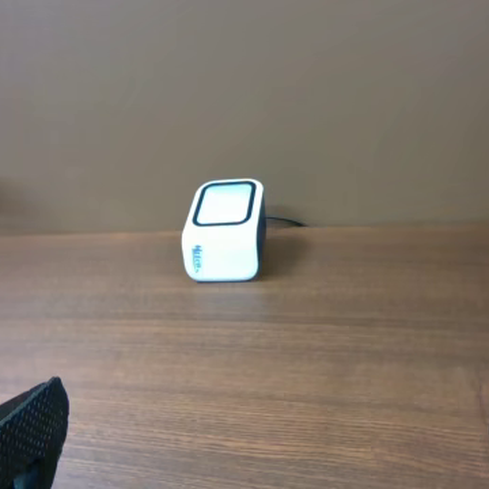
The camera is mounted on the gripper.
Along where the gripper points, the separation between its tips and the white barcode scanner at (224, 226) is 0.402 m.
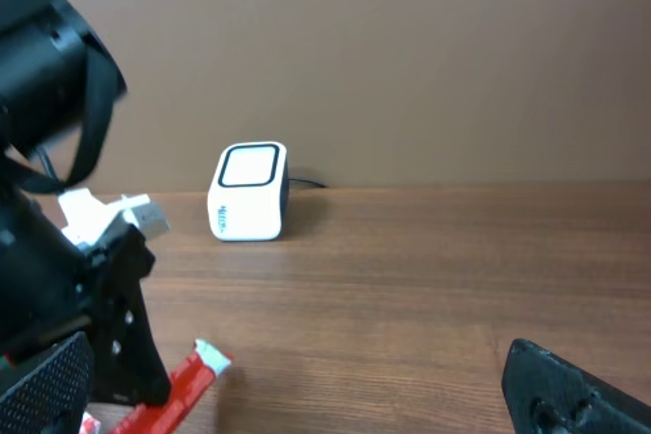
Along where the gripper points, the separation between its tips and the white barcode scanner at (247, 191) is 0.397 m.
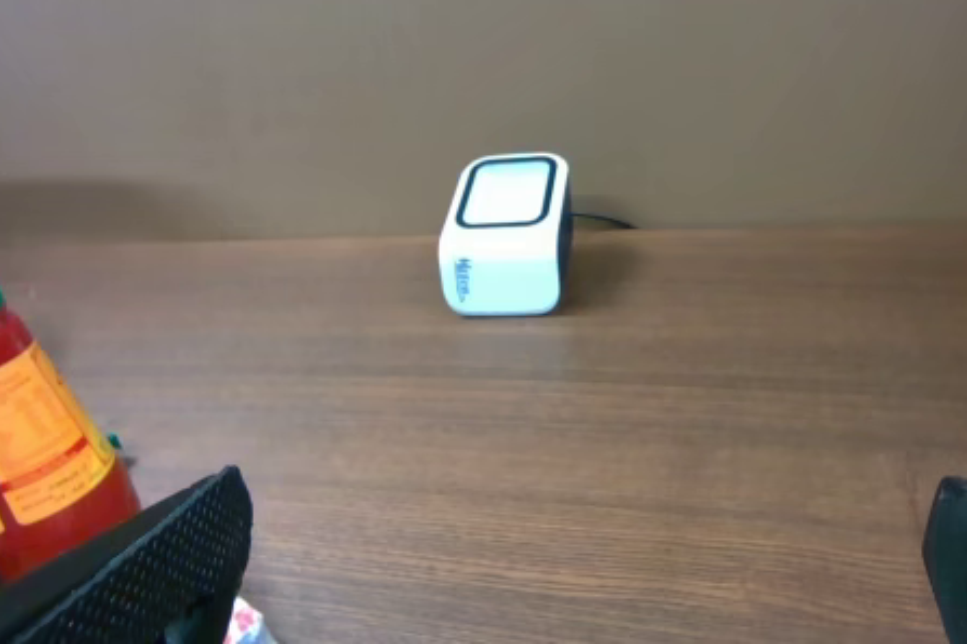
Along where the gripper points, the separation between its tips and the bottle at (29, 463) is 0.161 m.
